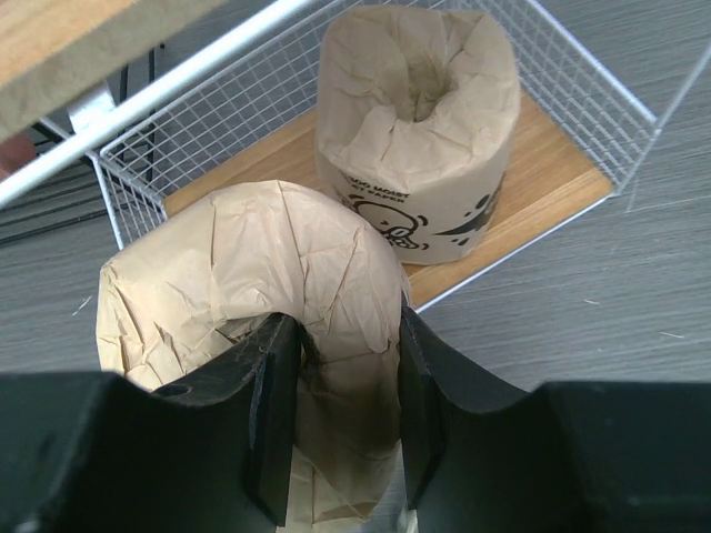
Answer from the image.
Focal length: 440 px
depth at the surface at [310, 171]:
0.341 m.
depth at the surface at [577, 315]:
0.275 m.
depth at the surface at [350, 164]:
0.194 m.
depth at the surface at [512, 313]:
0.284 m.
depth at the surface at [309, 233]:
0.124 m.
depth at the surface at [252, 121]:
0.384 m.
